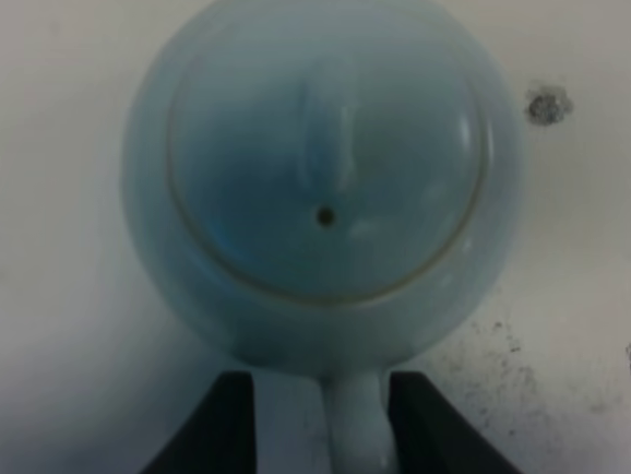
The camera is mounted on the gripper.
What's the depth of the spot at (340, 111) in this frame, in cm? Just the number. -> 16.8
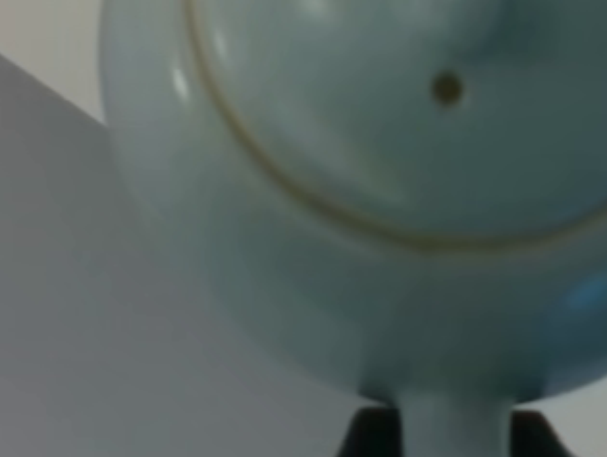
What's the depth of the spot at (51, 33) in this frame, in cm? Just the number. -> 32.6
